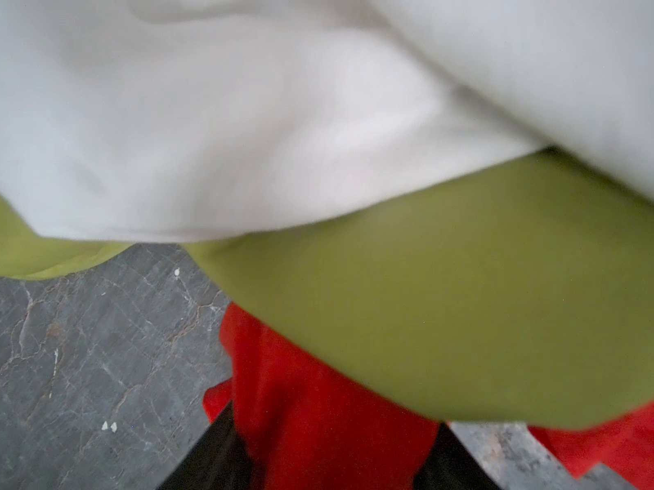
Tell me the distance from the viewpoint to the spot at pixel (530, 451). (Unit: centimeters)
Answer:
roughly 13.3 cm
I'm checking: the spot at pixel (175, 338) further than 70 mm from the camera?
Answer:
yes
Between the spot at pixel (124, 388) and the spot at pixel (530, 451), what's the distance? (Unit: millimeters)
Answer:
roughly 236 mm
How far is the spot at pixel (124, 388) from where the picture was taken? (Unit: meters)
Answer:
roughly 0.182 m
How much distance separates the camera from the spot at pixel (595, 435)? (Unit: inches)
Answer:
roughly 3.5 in
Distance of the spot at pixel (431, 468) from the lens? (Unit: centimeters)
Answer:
roughly 6.6 cm
